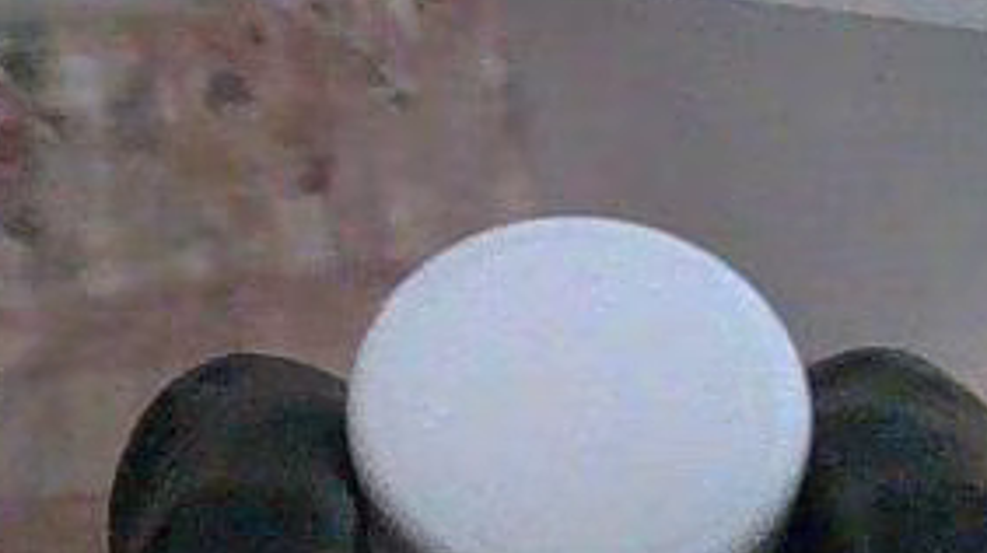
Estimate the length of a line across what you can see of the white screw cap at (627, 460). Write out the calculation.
Actual span ≈ 2.6 cm
Endpoints: (355, 460), (803, 460)
Span in the image = 803 - 355 = 448 px
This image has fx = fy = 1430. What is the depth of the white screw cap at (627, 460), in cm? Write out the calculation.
Distance from the camera = focal length * actual span / span in the image = 1430 * 2.6 / 448 = 8.3 cm
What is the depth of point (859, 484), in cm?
7.7
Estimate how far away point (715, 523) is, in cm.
8.1
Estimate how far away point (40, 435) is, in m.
0.72
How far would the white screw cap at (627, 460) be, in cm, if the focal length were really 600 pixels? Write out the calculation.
Distance from the camera = focal length * actual span / span in the image = 600 * 2.6 / 448 = 3.5 cm
